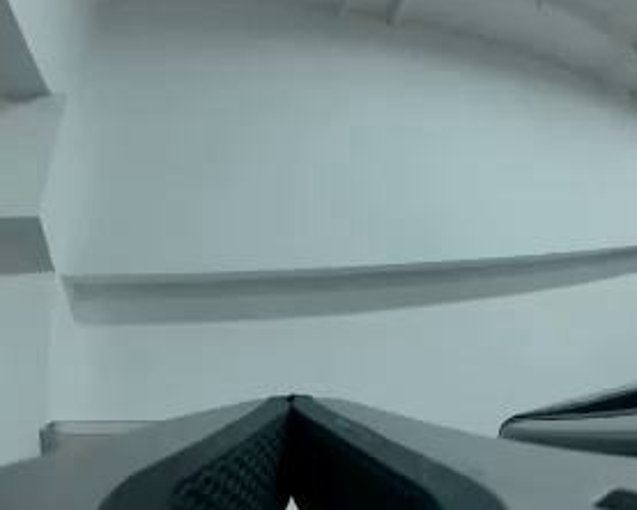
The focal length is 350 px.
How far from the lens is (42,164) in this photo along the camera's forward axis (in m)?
0.88

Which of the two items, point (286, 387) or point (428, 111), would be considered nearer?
point (286, 387)

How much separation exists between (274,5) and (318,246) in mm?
1417

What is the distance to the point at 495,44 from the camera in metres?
2.05

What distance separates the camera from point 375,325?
1.37 metres

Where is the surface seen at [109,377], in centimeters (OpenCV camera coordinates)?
(-71.3, 43.8, 104.1)

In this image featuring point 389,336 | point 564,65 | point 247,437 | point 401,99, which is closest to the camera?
point 247,437

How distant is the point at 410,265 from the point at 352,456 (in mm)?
1317

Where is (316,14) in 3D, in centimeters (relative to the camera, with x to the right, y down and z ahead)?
(1.1, -132.8, 167.2)

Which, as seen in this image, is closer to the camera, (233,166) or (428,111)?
(233,166)

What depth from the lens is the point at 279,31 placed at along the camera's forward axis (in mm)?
1560

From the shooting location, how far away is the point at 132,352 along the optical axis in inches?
42.92

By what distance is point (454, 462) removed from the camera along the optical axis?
7.1 cm

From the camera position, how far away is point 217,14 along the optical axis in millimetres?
1500

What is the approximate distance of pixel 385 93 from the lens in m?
1.58

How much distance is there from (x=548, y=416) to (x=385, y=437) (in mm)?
105

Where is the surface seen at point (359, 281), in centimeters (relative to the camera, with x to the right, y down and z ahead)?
(16.9, 10.8, 140.9)

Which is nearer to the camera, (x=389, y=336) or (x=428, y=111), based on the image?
(x=389, y=336)

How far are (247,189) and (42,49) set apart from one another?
0.89 metres

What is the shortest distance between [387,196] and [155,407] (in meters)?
1.17

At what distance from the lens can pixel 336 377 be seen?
126.2 centimetres

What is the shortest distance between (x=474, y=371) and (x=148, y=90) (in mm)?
1832

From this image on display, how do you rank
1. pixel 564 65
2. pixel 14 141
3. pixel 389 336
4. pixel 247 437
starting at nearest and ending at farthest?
pixel 247 437, pixel 14 141, pixel 389 336, pixel 564 65
